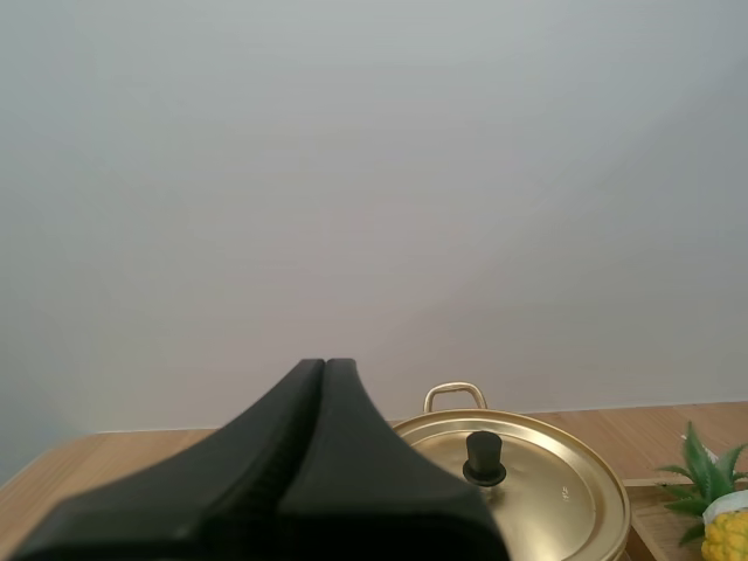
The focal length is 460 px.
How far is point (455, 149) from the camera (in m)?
0.440
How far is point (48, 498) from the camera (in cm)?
40.8
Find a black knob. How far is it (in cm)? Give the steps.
Position in the image: (484, 470)
Edge pixels: (484, 431), (484, 485)
Apparent size = 485 - 431 = 54 px
Actual size ~ 3.3 cm
Depth = focal length * actual size / apparent size = 460 * 3.3 / 54 = 28.1 cm
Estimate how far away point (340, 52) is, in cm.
41.5
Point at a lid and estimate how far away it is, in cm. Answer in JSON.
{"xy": [556, 501], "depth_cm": 27.4}
